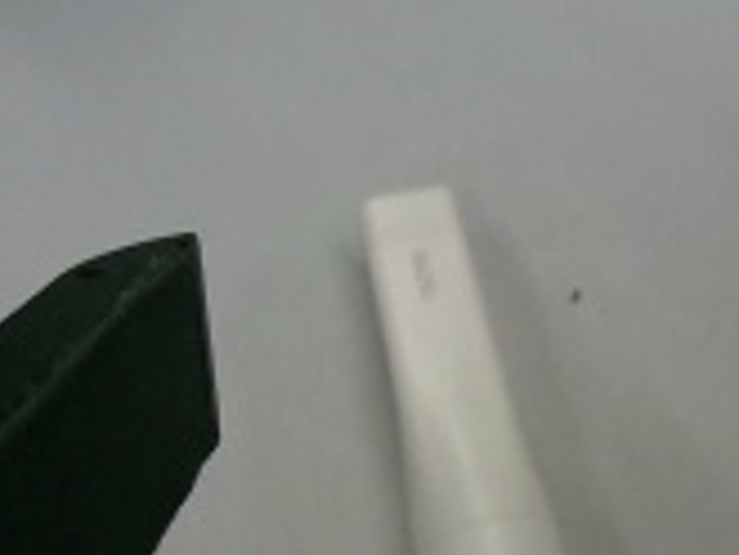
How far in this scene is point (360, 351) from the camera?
200 mm

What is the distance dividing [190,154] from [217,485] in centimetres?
8.0

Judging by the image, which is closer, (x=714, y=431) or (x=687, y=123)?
(x=714, y=431)

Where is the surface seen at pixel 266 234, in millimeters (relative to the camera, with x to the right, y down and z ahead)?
(-21, -9, 217)

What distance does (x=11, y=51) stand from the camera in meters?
0.252

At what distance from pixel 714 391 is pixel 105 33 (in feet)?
0.559

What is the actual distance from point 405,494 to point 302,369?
33mm

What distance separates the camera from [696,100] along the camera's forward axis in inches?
8.94

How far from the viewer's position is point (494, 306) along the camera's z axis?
202 millimetres

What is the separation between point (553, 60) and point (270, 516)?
0.418ft

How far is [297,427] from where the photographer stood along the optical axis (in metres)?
0.193

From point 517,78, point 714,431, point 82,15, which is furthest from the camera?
point 82,15

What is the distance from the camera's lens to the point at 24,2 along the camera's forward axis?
26.2 cm

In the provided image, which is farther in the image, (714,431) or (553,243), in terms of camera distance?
(553,243)

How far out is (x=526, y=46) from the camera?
0.241 metres

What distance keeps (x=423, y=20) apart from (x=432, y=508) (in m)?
0.134

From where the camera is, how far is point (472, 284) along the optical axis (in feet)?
0.616

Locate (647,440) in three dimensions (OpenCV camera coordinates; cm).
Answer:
(5.4, 3.2, 18.4)

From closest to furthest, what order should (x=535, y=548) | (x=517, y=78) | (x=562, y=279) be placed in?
(x=535, y=548) → (x=562, y=279) → (x=517, y=78)

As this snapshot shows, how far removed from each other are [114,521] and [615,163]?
16.5 cm

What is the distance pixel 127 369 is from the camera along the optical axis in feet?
0.267

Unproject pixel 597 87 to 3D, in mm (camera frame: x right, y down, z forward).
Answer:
(56, -47, 232)

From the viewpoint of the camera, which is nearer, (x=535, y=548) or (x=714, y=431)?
(x=535, y=548)
